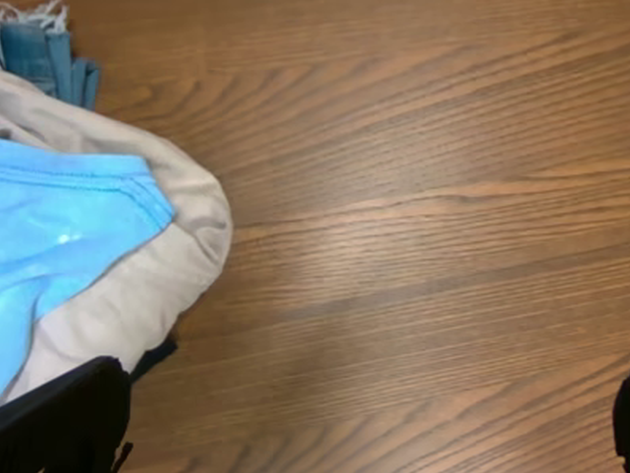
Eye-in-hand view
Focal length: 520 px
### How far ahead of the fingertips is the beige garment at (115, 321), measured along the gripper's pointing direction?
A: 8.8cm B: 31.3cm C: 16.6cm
C

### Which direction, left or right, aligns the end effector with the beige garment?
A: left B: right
A

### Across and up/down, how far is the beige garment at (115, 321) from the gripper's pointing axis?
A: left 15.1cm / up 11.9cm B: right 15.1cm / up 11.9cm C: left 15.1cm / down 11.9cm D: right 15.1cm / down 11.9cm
C

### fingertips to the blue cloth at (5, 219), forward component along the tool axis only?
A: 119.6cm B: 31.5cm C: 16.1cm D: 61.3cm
C

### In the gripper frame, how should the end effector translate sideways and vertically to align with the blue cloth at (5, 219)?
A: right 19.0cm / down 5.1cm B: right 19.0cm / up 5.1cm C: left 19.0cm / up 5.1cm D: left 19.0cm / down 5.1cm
D

